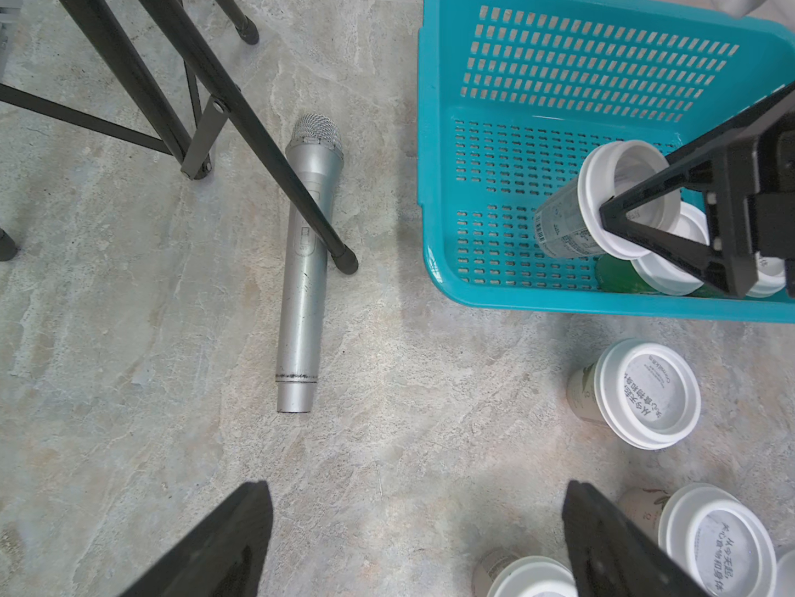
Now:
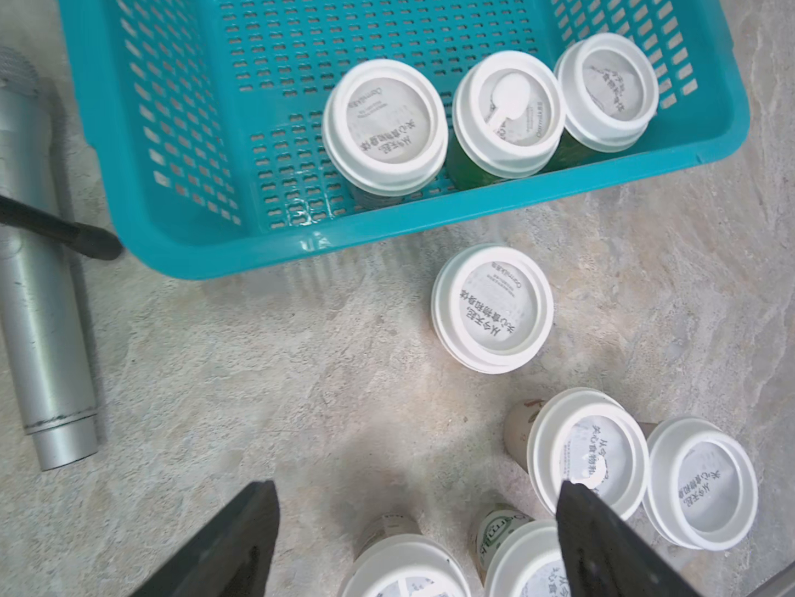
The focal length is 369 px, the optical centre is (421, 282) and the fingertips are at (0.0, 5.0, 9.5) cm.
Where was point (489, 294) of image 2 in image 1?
[644, 380]
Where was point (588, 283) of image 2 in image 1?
[708, 401]
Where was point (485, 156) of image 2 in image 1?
[650, 271]
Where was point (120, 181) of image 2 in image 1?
[435, 221]
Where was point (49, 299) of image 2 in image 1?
[317, 290]
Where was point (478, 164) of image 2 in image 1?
[640, 275]
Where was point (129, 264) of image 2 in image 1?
[356, 281]
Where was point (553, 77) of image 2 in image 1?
[706, 225]
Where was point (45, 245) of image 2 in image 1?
[323, 253]
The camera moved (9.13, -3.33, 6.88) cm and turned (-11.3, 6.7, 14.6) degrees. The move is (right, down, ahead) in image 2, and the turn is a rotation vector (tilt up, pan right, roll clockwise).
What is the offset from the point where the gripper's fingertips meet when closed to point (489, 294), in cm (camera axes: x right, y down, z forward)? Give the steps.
Same point in image 1: (644, 380)
Lens distortion: small
Corrected for the turn = (644, 380) rotated by (11.3, -6.7, -14.6) degrees = (593, 253)
Parallax in x = 593 - 489 = 104 px
Pixels from centre = 593 - 421 = 172 px
Depth = (focal length * move right - pixels from centre * move ahead) / parallax = (369 * 9.13 - 172 * 6.88) / 104 = (3368.97 - 1183.36) / 104 = 2185.61 / 104 = 21.0 cm
Right of the camera = (x - centre x) * depth / focal length = (489 - 421) * 21.0 / 369 = 3.9 cm
Down from the camera = (y - centre y) * depth / focal length = (294 - 282) * 21.0 / 369 = 0.7 cm
Offset = (right, down, depth) - fingertips = (3.9, 0.7, 21.0) - (0.0, 5.0, 9.5) = (3.9, -4.3, 11.5) cm
If I closed now, would that point be between the fingertips? no
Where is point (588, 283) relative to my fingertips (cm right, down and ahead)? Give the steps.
Same point in image 1: (708, 401)
Lens distortion: small
Corrected for the turn = (708, 401) rotated by (11.3, -6.7, -14.6) degrees = (648, 257)
Parallax in x = 648 - 588 = 60 px
Pixels from centre = 648 - 421 = 227 px
Depth = (focal length * move right - pixels from centre * move ahead) / parallax = (369 * 9.13 - 227 * 6.88) / 60 = (3368.97 - 1561.76) / 60 = 1807.21 / 60 = 30.1 cm
Right of the camera ~ 13.8 cm
Down from the camera ~ 0.0 cm
Offset = (right, down, depth) - fingertips = (13.8, 0.0, 30.1) - (0.0, 5.0, 9.5) = (13.8, -5.0, 20.6) cm
If I closed now, would that point be between the fingertips? no
